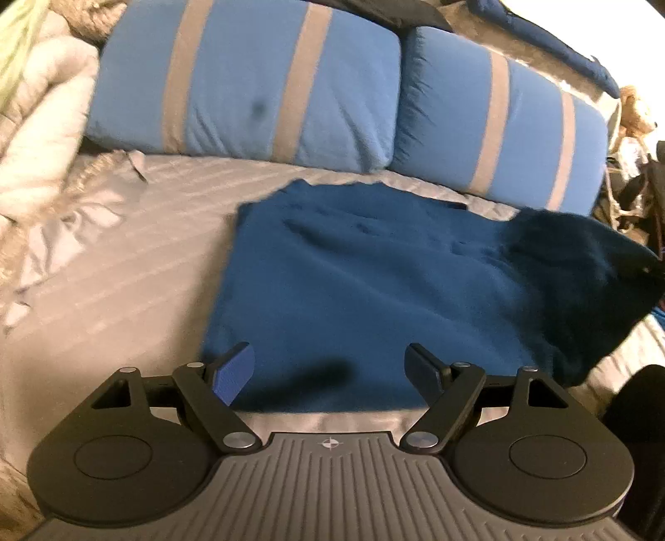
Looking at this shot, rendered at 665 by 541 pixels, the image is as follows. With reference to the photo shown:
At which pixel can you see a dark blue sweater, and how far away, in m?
[353,291], 0.252 m

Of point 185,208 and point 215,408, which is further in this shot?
point 185,208

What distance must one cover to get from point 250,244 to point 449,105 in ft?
1.522

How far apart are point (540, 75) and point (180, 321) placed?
32.05 inches

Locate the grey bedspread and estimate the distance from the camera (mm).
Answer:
[125,250], 304 mm

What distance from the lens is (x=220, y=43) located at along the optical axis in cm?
38.1

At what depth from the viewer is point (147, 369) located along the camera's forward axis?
20.8cm

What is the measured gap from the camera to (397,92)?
495 mm

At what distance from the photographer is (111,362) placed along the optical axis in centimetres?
20.2

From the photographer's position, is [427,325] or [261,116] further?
[261,116]

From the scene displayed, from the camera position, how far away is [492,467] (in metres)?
0.050

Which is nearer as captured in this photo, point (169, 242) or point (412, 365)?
point (412, 365)

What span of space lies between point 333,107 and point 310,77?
0.221 feet

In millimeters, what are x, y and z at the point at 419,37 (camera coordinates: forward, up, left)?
(442, 464, -174)

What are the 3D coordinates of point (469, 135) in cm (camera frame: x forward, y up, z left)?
(50.7, 27.6, -26.9)

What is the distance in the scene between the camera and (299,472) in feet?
0.176

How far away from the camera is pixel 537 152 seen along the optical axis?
51.2 cm

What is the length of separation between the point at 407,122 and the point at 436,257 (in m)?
0.337

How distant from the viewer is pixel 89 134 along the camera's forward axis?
386 millimetres
